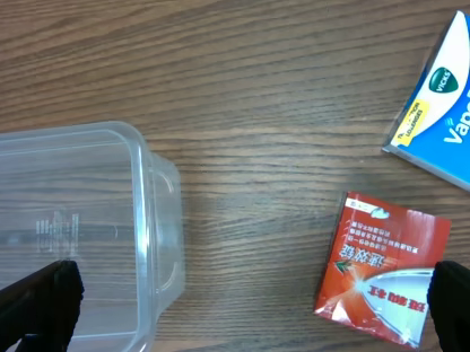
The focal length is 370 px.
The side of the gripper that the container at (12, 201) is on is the left.
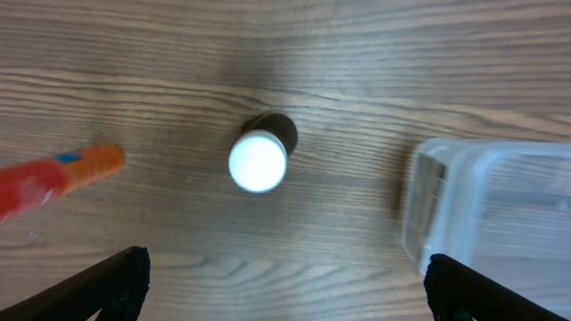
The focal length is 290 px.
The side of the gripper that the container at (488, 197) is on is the right.
